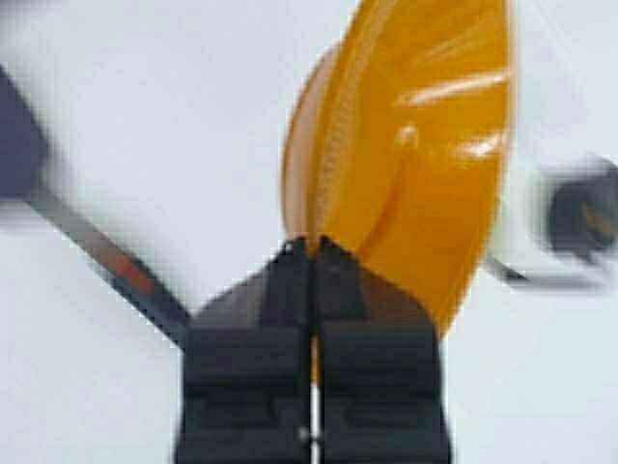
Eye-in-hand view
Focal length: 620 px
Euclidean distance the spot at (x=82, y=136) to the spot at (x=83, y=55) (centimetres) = 5.1
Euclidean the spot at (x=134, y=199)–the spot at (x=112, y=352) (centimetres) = 9.7
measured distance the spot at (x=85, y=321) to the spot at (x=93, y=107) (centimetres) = 13.1
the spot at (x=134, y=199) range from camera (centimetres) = 39.7
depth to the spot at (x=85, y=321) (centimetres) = 37.6
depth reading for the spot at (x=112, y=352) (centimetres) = 38.6
